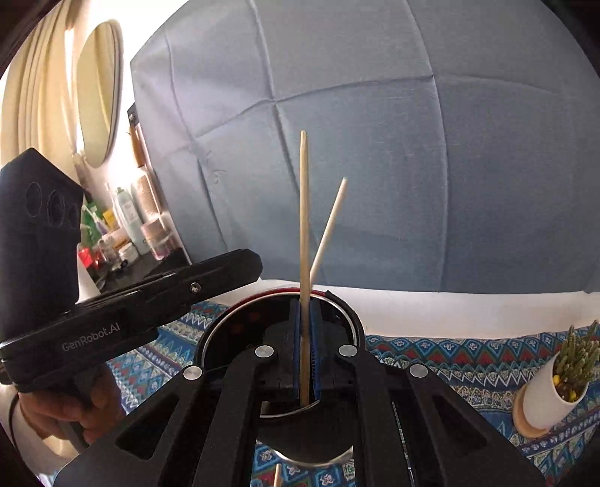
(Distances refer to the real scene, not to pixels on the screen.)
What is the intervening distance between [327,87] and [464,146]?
0.592ft

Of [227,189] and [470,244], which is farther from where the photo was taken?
[227,189]

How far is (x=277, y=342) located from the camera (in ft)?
0.287

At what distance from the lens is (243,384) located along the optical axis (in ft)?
0.206

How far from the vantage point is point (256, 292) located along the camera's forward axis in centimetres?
49.3

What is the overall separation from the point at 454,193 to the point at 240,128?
0.314 metres

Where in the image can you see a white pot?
[551,390]

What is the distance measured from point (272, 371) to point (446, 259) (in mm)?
305

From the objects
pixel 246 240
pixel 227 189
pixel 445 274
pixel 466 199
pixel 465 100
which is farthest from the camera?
pixel 246 240

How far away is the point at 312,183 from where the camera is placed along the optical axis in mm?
315

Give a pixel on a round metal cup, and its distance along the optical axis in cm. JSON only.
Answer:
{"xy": [349, 315], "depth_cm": 14.2}

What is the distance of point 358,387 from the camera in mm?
62

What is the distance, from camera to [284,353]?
0.265 ft

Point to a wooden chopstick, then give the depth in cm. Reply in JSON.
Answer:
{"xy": [304, 210], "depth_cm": 14.9}

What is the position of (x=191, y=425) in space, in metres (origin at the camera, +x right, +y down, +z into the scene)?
(-0.031, 0.052, 0.048)

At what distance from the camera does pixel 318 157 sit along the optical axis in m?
0.290

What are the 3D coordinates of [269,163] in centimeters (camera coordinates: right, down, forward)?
(-4.2, -12.8, 32.5)

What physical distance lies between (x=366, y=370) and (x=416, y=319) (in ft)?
1.008

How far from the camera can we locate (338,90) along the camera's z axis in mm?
229

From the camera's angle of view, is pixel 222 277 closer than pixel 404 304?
Yes
